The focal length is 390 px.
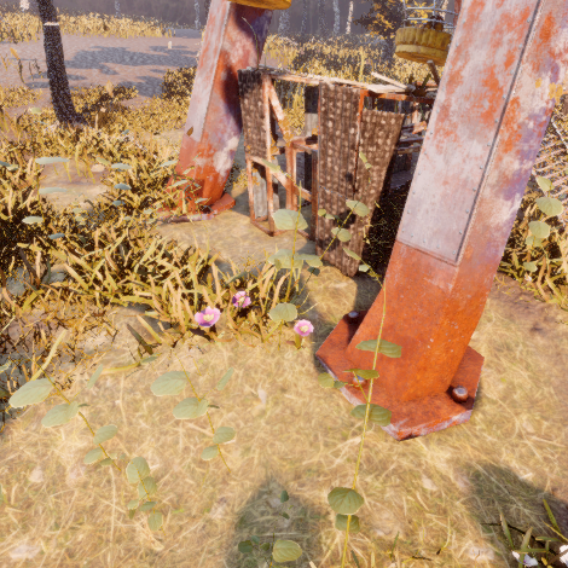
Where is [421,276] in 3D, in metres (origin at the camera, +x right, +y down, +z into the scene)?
(2.06, -0.13, 5.66)

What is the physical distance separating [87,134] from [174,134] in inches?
144

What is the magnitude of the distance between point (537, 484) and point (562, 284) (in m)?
4.36

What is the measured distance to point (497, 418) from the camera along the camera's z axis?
5.89m

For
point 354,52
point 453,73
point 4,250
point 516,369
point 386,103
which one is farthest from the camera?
point 354,52

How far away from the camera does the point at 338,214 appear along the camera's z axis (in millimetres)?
7652

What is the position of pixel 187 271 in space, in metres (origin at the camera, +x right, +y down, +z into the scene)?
(-2.10, -0.33, 8.78)

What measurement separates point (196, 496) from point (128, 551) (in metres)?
0.86

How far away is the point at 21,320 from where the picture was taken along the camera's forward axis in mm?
7100

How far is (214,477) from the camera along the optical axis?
216 inches

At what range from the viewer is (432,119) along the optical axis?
17.3 feet

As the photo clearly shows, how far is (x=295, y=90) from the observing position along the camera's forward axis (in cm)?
2189

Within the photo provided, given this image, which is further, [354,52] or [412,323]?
[354,52]

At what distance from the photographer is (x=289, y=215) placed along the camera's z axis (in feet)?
17.3

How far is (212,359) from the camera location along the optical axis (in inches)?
261

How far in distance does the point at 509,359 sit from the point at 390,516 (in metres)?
3.61

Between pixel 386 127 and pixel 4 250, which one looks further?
pixel 4 250

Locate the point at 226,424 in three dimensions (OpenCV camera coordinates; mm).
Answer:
(-807, 2008, 5943)

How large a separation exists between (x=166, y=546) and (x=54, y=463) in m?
1.92

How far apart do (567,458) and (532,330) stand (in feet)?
7.85

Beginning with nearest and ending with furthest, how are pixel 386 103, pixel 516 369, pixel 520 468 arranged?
pixel 520 468
pixel 516 369
pixel 386 103

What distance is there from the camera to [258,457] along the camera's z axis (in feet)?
18.4

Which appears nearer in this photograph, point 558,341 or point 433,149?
point 433,149
